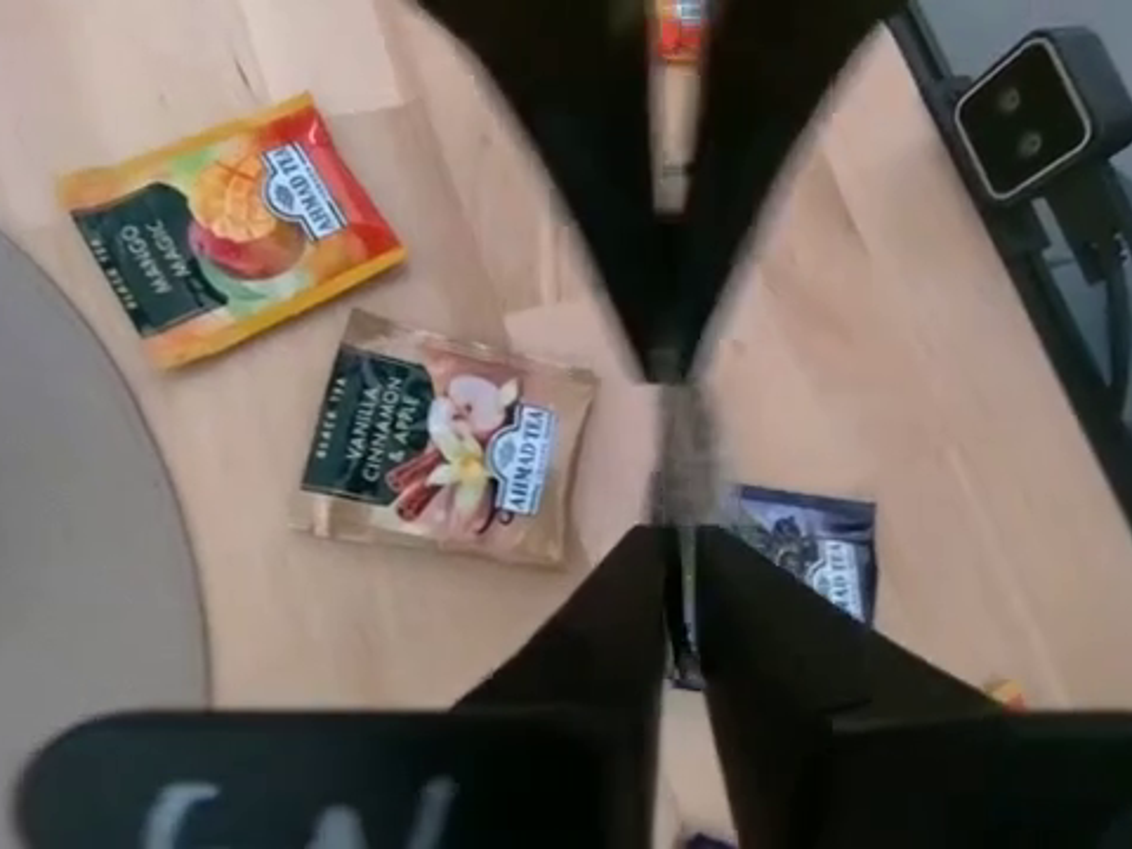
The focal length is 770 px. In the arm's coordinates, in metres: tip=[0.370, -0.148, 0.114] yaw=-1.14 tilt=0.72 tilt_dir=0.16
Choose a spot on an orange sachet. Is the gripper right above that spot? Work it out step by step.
Orange sachet: pixel (229, 225)
Spot straight below the gripper: (556, 633)
Gap right in the image ≈ -0.101 m
Gap up in the image ≈ 0.111 m
Image right, in the arm's axes = (cos(yaw), sin(yaw)) = (cos(-1.14), sin(-1.14)) = (0.418, -0.909)
Image up, in the arm's axes = (-sin(yaw), cos(yaw)) = (0.909, 0.418)
Move = gap right × image right + gap up × image up = -0.101 × (0.418, -0.909) + 0.111 × (0.909, 0.418) = (0.059, 0.138) m
Target = tip + move = (0.370, -0.148) + (0.059, 0.138) = (0.429, -0.010) m
Length of the move = √(0.059² + 0.138²) = 0.150 m
Lined up (within 0.02 m)? 0.150 ≥ 0.02, so no
